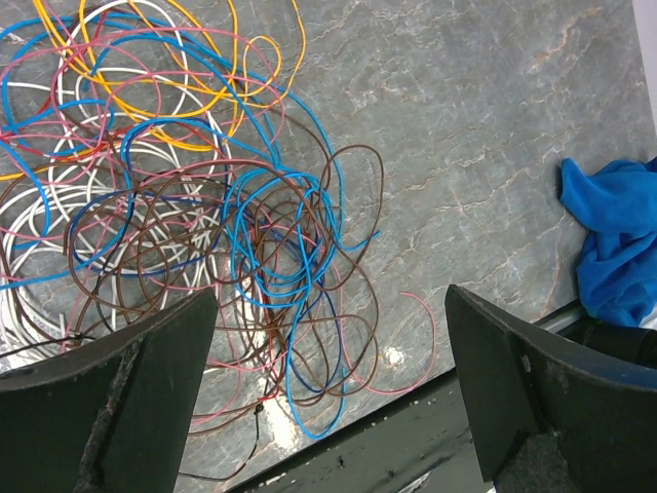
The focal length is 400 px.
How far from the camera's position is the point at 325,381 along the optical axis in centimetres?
30.1

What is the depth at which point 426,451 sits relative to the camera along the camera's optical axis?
341 millimetres

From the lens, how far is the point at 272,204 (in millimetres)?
284

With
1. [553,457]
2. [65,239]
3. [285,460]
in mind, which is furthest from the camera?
[285,460]

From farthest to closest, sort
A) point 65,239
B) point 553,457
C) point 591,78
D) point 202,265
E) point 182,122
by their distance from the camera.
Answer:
point 591,78
point 202,265
point 182,122
point 65,239
point 553,457

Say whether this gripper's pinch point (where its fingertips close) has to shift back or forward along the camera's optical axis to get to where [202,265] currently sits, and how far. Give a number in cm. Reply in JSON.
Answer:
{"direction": "forward", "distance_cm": 10.7}

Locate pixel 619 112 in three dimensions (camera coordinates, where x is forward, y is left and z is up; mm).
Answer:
(521, -374, 178)

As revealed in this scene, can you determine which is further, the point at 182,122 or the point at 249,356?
the point at 249,356

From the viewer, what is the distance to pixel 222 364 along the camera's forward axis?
0.255 metres

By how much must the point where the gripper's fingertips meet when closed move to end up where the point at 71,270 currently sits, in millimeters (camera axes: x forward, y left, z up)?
(52, 131, 7)

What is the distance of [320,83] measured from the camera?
31.1 centimetres

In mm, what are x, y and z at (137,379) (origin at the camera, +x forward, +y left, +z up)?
(91, 45, -30)

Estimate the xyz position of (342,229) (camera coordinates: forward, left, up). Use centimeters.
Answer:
(31.4, -0.6, 1.4)

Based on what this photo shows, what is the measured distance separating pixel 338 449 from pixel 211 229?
19.0 centimetres

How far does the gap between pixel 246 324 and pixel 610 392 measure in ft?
0.777

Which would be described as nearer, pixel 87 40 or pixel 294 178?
pixel 87 40

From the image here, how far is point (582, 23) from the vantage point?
1.606 feet

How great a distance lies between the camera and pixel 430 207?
14.09 inches

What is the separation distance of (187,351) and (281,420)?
18.6 cm

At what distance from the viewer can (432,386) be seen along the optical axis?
35.3 cm

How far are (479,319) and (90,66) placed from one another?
0.838 ft

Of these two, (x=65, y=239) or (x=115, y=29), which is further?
(x=115, y=29)

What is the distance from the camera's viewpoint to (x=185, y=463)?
0.252 metres

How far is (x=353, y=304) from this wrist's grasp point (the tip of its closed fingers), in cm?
17.0

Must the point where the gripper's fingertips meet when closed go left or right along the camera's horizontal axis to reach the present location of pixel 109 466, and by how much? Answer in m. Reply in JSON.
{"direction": "left", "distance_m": 0.043}

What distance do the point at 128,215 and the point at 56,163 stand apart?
4.7cm

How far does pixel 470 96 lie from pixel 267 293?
280mm
